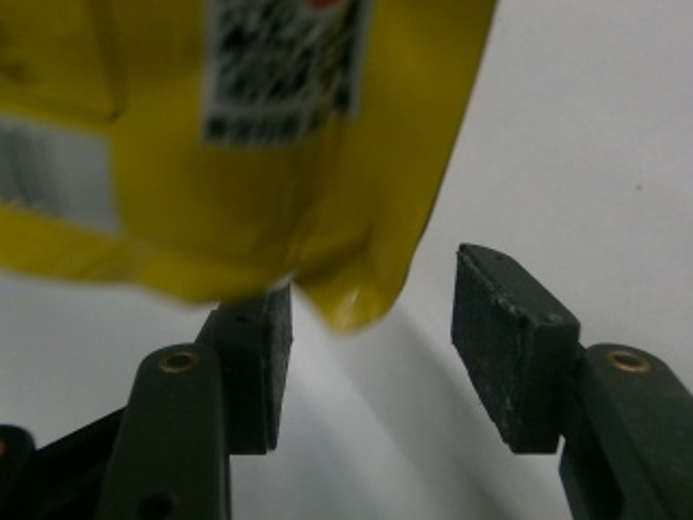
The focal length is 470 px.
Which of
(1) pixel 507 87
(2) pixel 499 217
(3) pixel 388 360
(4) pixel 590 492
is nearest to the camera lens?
(4) pixel 590 492

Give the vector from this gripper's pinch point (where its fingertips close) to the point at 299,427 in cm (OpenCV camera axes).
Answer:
(-1.9, 3.7, 0.9)

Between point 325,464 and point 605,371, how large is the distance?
2.90 inches

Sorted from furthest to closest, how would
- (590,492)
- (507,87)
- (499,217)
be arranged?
(507,87)
(499,217)
(590,492)

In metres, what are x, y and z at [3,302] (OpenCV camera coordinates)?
(-0.118, 0.015, 0.158)

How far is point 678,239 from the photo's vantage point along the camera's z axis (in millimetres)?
137

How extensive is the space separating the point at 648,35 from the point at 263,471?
8.35 inches

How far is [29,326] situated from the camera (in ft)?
0.496

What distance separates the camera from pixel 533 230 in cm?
14.5

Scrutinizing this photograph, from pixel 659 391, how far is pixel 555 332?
0.014 meters

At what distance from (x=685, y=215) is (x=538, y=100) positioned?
0.066 meters

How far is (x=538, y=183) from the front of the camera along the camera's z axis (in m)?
0.155

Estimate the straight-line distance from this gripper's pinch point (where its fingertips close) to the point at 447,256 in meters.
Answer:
0.040

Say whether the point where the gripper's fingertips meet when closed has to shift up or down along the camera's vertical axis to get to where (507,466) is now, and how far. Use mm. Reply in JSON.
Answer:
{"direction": "down", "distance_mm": 42}

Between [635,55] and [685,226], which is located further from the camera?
[635,55]

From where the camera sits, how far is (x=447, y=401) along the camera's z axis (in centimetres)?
12.0

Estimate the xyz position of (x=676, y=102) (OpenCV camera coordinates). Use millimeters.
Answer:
(116, -55, 166)

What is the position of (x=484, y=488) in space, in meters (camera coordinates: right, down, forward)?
(0.031, 0.052, 0.108)

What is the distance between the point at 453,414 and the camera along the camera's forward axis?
0.118m

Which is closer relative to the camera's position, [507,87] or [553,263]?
[553,263]

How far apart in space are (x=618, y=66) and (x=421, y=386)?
149 mm

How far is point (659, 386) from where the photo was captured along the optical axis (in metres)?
0.062

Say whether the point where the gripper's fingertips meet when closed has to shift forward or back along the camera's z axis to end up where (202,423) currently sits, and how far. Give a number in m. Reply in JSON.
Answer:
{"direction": "back", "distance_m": 0.056}

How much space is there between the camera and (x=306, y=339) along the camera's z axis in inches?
5.32

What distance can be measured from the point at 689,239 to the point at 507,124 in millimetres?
69

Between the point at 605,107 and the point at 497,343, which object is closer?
the point at 497,343

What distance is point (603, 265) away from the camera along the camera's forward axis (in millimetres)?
135
